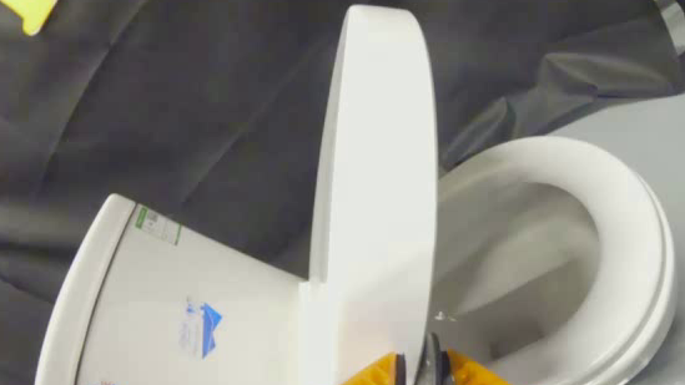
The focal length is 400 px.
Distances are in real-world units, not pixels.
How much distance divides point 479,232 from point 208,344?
37.3 cm

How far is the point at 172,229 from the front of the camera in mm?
530

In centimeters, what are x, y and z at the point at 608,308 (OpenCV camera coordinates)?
(21.3, 11.2, 26.4)

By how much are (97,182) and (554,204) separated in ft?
3.486

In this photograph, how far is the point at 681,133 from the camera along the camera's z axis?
25.31 inches

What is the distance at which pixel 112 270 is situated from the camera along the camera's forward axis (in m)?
0.412

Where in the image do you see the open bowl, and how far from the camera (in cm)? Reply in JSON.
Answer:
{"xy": [519, 268], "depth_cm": 50.0}

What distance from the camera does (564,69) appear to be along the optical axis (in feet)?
2.879

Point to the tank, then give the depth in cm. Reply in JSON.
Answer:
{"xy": [160, 329], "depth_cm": 40.6}

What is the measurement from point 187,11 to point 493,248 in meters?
0.820

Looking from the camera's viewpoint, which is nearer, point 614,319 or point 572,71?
point 614,319

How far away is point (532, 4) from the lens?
2.602ft

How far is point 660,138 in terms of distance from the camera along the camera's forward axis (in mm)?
680

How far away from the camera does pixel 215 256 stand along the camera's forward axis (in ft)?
1.813

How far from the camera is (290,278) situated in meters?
0.615

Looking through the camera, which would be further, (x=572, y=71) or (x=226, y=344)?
(x=572, y=71)

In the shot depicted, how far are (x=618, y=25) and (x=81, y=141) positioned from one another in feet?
4.493

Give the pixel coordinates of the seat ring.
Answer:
(626, 242)

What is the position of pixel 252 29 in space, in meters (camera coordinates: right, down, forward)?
(-0.220, -0.421, 0.832)

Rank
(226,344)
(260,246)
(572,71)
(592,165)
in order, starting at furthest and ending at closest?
(260,246)
(572,71)
(226,344)
(592,165)
